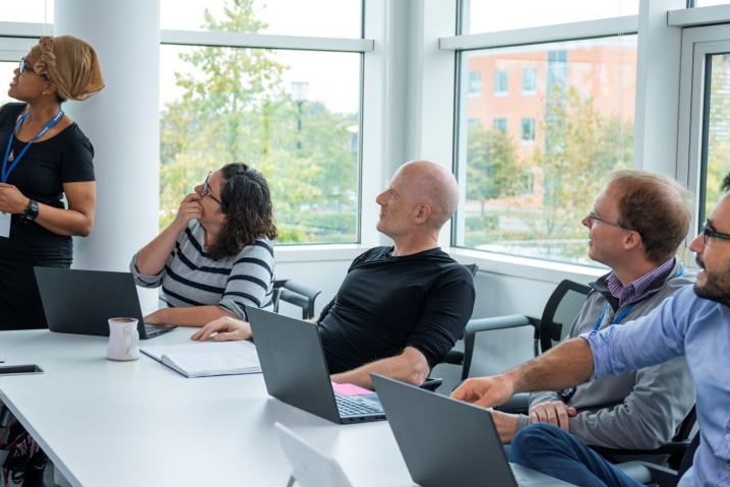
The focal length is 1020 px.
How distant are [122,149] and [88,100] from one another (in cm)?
22

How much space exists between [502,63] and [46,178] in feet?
7.28

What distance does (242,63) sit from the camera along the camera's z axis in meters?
4.64

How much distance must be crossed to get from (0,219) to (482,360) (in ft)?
7.03

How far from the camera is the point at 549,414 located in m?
2.35

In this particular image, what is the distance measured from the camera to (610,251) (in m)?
2.46

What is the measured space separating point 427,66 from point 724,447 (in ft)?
10.5

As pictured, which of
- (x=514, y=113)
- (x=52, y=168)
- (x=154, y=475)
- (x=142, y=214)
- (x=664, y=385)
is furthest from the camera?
(x=514, y=113)

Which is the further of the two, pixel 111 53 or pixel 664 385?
pixel 111 53

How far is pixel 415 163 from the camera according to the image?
9.56 ft

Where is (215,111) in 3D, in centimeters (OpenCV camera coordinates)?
(-68, -60, 459)

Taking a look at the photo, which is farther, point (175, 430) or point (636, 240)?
point (636, 240)

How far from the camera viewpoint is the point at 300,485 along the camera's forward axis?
60.4 inches

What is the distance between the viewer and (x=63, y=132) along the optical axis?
10.7ft

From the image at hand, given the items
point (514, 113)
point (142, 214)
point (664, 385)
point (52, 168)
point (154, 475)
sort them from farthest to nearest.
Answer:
point (514, 113) > point (142, 214) > point (52, 168) > point (664, 385) > point (154, 475)

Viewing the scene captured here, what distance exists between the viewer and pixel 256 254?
3.09 meters

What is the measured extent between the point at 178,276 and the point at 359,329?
26.4 inches

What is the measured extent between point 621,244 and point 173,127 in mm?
2551

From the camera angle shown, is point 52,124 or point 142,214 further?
point 142,214

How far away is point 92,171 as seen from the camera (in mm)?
3281

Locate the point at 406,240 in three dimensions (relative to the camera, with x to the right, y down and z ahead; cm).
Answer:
(11, -1, 289)

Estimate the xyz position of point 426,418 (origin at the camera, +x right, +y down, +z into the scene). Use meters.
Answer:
(0.09, 0.27, 1.60)

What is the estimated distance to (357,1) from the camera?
4920mm
